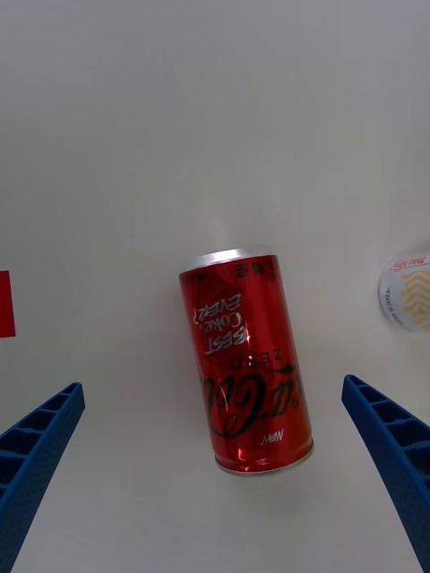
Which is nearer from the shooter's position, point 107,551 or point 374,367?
point 107,551

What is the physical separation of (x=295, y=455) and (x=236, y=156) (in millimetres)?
173

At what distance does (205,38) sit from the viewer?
0.731 ft

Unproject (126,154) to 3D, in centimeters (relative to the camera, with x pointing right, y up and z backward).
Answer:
(-5.2, 7.9, -20.7)

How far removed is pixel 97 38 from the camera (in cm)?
20.8

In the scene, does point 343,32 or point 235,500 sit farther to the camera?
point 343,32

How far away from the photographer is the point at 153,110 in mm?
213

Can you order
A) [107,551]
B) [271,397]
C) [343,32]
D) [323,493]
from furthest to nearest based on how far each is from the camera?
[343,32] → [323,493] → [107,551] → [271,397]

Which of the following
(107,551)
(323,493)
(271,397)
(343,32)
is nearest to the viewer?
(271,397)

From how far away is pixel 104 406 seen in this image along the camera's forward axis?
0.20 m

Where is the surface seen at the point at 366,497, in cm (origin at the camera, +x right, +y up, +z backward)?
(9.9, -13.6, -22.5)

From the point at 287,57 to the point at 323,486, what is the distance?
0.922 feet

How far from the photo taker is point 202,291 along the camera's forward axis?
0.539ft

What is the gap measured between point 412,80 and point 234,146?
0.489 ft

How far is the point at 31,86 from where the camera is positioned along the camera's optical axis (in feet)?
0.65

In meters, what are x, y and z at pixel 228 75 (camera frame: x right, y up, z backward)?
(0.010, 0.136, -0.224)

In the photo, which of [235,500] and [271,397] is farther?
[235,500]

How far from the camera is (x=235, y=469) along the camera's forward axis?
0.16m

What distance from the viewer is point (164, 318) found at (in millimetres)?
206

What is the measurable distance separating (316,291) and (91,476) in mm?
172

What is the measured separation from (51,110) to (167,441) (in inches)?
7.96

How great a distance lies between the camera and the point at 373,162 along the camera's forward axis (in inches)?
9.53

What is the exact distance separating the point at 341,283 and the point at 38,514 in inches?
8.71
